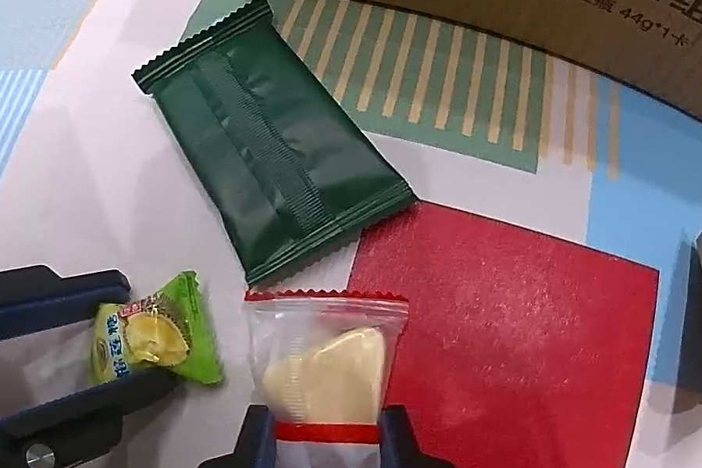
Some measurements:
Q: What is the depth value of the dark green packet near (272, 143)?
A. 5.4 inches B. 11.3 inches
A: A
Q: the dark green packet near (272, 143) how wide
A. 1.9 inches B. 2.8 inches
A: A
